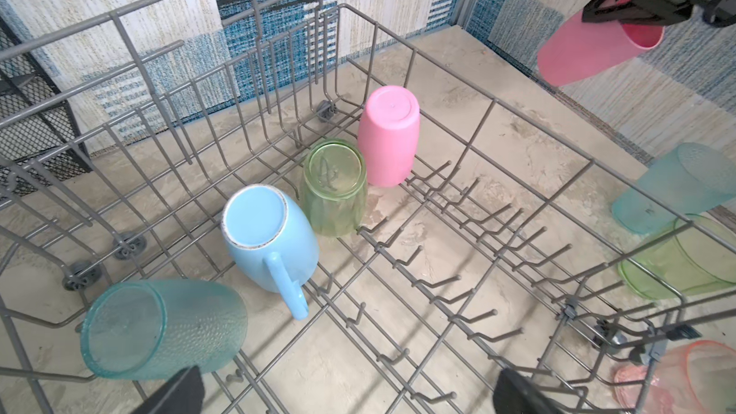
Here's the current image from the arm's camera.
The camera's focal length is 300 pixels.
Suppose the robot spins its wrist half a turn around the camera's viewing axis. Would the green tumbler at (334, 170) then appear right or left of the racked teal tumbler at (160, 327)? left
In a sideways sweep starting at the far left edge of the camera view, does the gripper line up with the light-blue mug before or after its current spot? before
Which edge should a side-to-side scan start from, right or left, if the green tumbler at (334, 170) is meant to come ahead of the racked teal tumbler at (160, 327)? right
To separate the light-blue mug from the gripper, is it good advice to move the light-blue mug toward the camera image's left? yes
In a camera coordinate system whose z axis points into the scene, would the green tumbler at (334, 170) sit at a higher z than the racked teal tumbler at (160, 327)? yes
